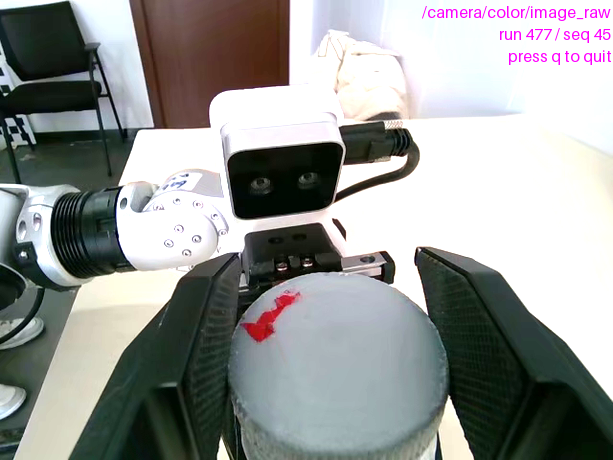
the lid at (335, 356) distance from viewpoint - 7.6 cm
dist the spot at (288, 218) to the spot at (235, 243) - 3.8 cm
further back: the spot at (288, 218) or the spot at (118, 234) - The spot at (118, 234)
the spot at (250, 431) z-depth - 7.1 cm
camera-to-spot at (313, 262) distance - 15.5 cm
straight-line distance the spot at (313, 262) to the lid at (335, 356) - 7.9 cm
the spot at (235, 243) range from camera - 19.3 cm
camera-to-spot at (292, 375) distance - 7.4 cm
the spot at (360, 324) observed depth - 8.2 cm
